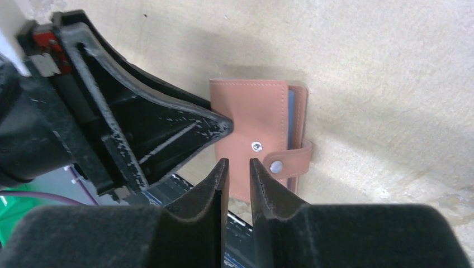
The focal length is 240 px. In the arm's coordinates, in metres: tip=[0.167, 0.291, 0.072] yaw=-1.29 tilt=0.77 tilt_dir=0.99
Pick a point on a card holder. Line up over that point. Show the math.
Card holder: pixel (251, 100)
Going straight down, the gripper lands at: (270, 142)
Offset right in the picture ≈ -0.015 m
Offset up in the picture ≈ 0.030 m
Picture right, in the arm's axes = (cos(yaw), sin(yaw)) = (cos(-1.29), sin(-1.29)) = (0.277, -0.961)
Picture up, in the arm's axes = (-sin(yaw), cos(yaw)) = (0.961, 0.277)
Move = offset right * picture right + offset up * picture up = -0.015 * (0.277, -0.961) + 0.030 * (0.961, 0.277) = (0.025, 0.023) m
New position = tip + move = (0.167, 0.291) + (0.025, 0.023) = (0.192, 0.314) m
Length of the move = sqrt(0.025^2 + 0.023^2) = 0.034 m
Lined up to begin with (within 0.02 m)? 0.034 >= 0.02, so no
